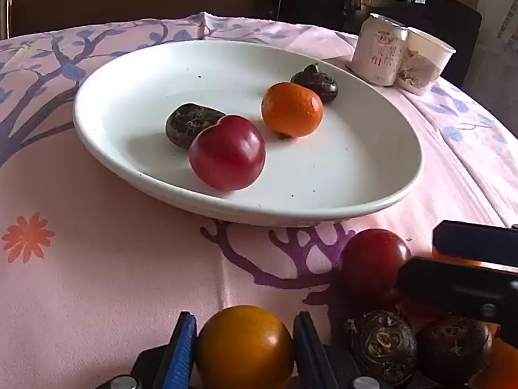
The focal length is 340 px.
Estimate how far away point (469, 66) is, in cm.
117.4
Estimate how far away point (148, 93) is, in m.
0.257
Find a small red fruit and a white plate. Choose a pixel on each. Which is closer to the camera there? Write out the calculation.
Small red fruit: pixel (227, 154), depth ≈ 16.6 cm
White plate: pixel (361, 161), depth ≈ 23.8 cm
Comparison: 16.6 < 23.8
Closer: small red fruit
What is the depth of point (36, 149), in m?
0.205
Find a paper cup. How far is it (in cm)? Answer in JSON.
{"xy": [428, 56], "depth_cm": 34.2}
